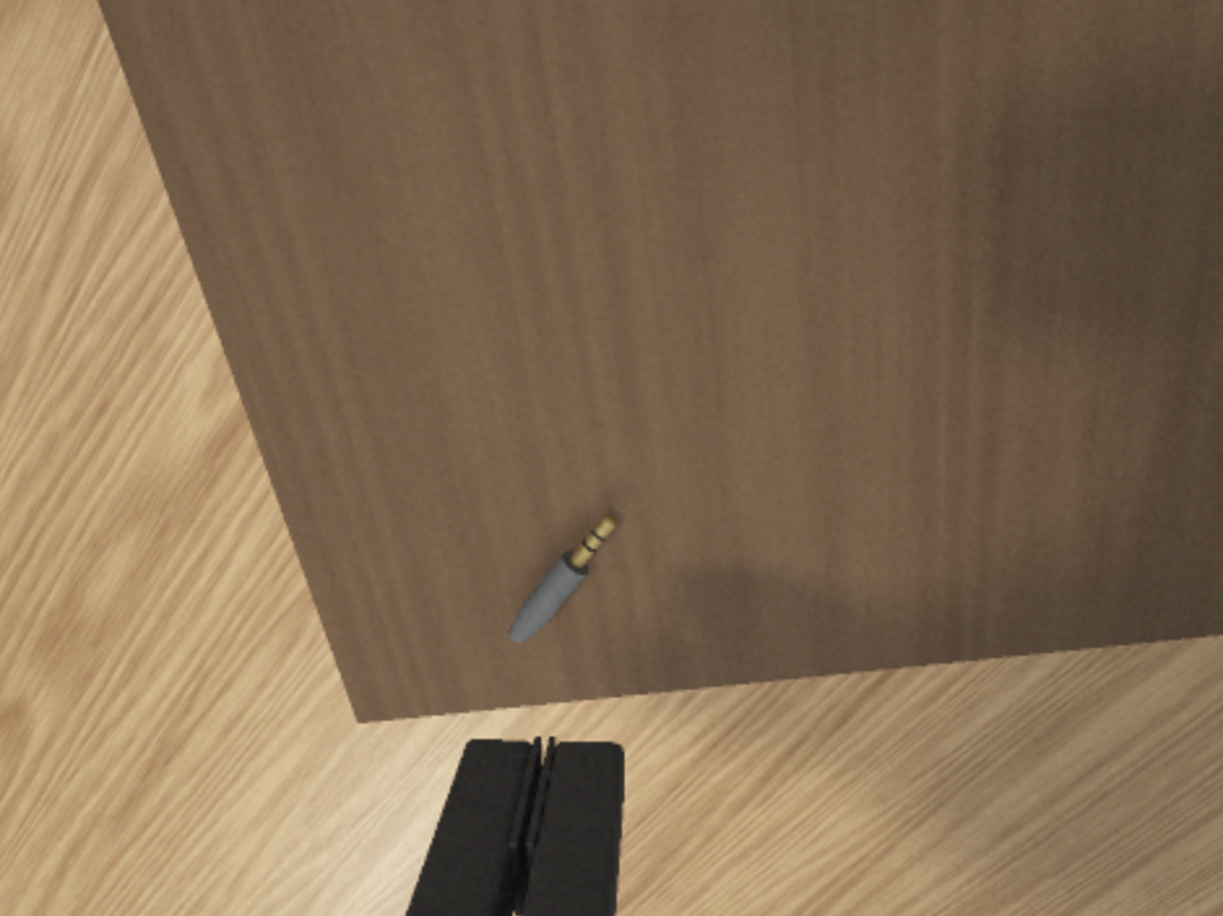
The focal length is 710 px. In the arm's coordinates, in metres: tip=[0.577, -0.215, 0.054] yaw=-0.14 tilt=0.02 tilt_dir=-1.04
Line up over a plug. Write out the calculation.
Plug: pixel (558, 584)
Going straight down, the gripper lands at: (587, 548)
Offset right in the picture ≈ -0.006 m
Offset up in the picture ≈ -0.008 m
Picture right, in the arm's axes = (cos(yaw), sin(yaw)) = (cos(-0.14), sin(-0.14)) = (0.990, -0.140)
Picture up, in the arm's axes = (-sin(yaw), cos(yaw)) = (0.140, 0.990)
Move = offset right × picture right + offset up × picture up = -0.006 × (0.990, -0.140) + (-0.008) × (0.140, 0.990) = (-0.007, -0.007) m
Target = tip + move = (0.577, -0.215) + (-0.007, -0.007) = (0.570, -0.222) m
Length of the move = √((-0.007)² + (-0.007)²) = 0.010 m
Already lined up (within 0.02 m)? 0.010 < 0.02, so yes
